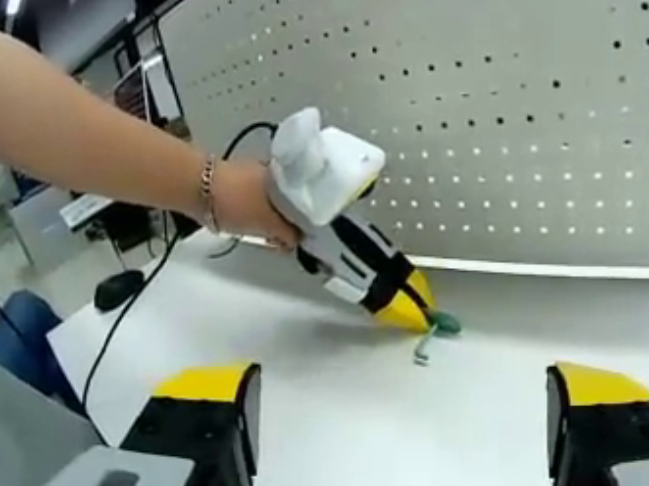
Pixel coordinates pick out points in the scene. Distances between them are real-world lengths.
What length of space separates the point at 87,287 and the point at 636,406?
331.9 cm

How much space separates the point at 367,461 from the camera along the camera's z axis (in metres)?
0.255

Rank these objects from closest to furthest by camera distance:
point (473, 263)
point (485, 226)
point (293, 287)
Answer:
point (485, 226), point (473, 263), point (293, 287)

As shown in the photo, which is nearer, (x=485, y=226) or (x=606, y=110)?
(x=606, y=110)

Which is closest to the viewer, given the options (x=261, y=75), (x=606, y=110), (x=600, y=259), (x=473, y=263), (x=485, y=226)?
(x=606, y=110)

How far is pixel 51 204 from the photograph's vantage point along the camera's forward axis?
3.603m

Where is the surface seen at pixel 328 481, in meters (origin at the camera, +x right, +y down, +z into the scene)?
(-0.004, 0.163, 0.249)

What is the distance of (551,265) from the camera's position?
13.52 inches

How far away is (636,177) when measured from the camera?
251 mm

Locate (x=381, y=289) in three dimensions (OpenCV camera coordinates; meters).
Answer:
(0.045, 0.038, 0.332)

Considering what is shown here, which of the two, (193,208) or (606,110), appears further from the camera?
(193,208)

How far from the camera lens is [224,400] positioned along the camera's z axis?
0.298 feet

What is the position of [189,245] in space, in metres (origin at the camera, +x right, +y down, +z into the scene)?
(-0.247, 0.012, 0.732)

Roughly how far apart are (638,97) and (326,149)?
0.233 m

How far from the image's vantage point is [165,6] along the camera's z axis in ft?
14.851

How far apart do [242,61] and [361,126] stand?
7.10 inches

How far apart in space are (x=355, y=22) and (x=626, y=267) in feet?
1.089

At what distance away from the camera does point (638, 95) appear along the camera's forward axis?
219mm

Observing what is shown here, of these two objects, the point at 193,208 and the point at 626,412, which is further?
the point at 193,208

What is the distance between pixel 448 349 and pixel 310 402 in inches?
4.69

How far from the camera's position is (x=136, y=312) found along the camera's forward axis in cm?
55.6

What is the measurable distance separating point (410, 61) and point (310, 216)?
15.9 cm

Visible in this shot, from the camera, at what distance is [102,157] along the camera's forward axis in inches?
10.66
